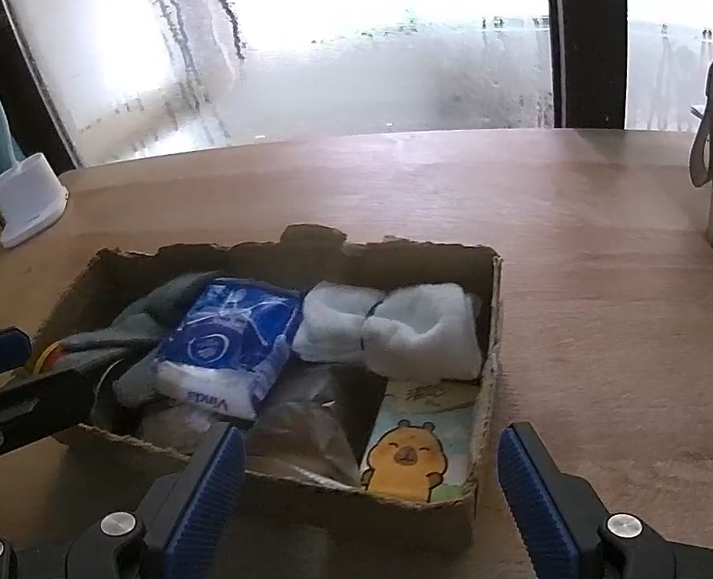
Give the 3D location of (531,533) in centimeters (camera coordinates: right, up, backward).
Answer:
(3.6, -5.0, -8.6)

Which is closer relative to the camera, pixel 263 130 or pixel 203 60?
pixel 203 60

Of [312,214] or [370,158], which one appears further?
[370,158]

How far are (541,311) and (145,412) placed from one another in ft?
0.743

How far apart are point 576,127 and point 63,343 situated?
48.7cm

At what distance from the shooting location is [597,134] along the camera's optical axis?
413mm

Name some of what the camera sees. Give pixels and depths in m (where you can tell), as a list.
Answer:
- torn-edged cardboard box (478, 383)
- blue Vinda tissue pack (228, 350): 0.214 m
- wooden counter (650, 354): 0.228 m
- yellow cartoon chick (408, 455): 0.187 m
- white desk lamp (25, 197): 0.507 m

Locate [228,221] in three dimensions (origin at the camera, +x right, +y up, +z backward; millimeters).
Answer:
(-115, 62, -422)

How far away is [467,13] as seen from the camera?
1.431ft

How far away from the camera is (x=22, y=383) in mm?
118

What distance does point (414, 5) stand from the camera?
17.41 inches

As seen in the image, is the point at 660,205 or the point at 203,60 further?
the point at 203,60

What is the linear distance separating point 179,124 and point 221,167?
174 millimetres

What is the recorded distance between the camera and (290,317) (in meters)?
0.230

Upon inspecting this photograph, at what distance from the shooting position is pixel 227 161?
0.519m

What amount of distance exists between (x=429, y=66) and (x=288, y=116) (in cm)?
18.8

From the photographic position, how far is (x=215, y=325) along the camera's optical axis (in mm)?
224

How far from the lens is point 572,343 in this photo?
0.247 metres
